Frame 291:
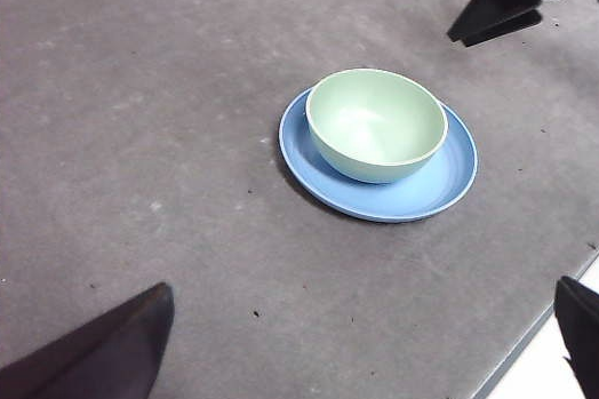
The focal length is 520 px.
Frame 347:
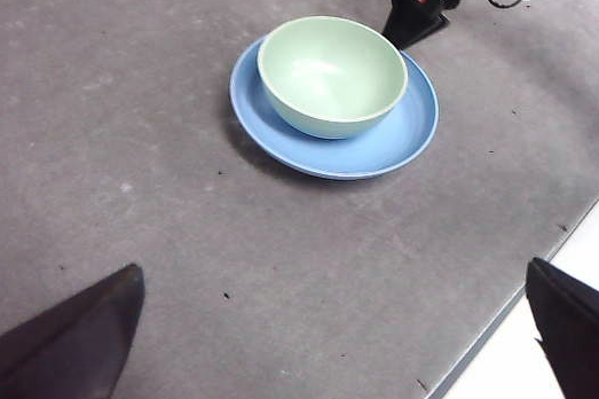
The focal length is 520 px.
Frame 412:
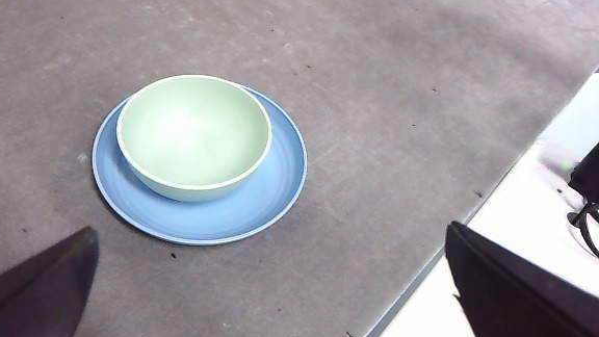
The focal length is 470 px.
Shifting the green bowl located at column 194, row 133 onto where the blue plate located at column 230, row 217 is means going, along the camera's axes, 4.2 centimetres right, 7.5 centimetres down and 5.5 centimetres back.
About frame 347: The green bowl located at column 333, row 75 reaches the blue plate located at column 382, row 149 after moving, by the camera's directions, 5.0 centimetres right, 8.0 centimetres down and 4.3 centimetres back.
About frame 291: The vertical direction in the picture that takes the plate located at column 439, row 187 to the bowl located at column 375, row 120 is up.
